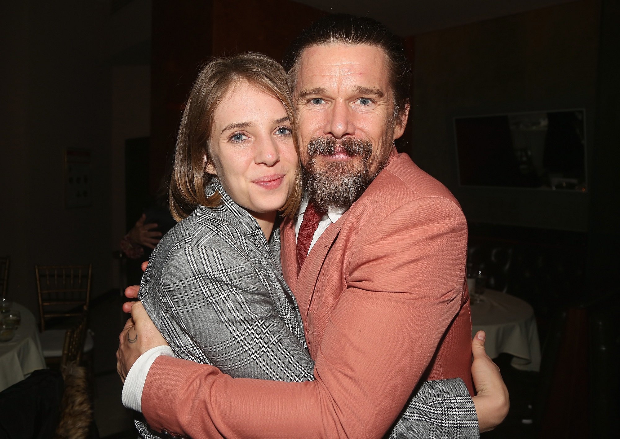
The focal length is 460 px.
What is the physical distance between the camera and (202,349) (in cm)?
118

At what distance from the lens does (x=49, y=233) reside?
635 centimetres

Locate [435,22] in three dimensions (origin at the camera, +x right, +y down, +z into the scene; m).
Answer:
(1.58, -2.48, 5.80)

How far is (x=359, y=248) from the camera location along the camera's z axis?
1.17 metres

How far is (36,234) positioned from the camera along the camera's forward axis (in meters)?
6.11

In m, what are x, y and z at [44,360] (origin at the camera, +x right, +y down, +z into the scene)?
(-1.94, 1.03, 3.38)

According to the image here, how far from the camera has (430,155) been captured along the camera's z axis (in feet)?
22.1

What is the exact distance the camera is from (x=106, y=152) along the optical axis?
762 cm

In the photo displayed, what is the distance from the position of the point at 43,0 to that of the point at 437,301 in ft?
22.7

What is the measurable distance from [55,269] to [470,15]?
576cm

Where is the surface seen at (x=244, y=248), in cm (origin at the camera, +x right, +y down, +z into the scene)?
(-18, 8, 128)

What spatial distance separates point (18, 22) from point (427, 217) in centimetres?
656

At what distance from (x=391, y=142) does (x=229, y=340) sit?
0.82m

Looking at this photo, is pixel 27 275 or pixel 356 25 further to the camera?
pixel 27 275

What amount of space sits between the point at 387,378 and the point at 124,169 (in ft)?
25.2

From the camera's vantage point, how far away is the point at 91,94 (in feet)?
23.4

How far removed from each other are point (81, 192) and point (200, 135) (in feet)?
20.8

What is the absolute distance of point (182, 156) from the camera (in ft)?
5.13

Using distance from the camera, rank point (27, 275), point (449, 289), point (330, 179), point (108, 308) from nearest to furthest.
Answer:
point (449, 289) → point (330, 179) → point (27, 275) → point (108, 308)

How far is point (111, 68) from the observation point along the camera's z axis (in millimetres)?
7609

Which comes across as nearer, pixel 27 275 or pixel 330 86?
pixel 330 86

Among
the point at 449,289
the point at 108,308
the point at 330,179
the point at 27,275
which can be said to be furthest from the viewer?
the point at 108,308

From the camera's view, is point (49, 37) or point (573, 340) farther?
point (49, 37)
